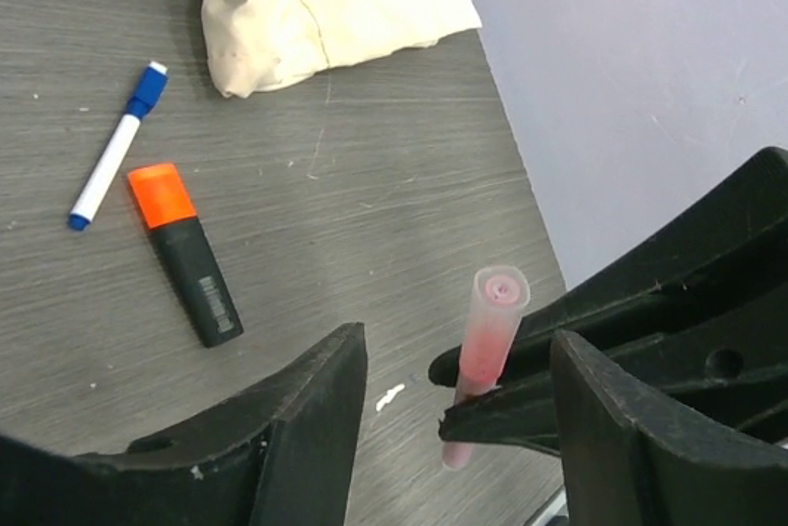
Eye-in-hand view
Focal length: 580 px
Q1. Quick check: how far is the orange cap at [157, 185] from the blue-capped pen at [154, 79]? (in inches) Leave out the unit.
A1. 2.7

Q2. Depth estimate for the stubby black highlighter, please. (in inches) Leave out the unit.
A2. 12.5

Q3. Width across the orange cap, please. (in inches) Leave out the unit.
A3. 1.0

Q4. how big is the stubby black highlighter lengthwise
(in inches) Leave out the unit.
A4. 4.1

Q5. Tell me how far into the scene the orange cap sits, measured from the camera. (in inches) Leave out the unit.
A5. 12.5

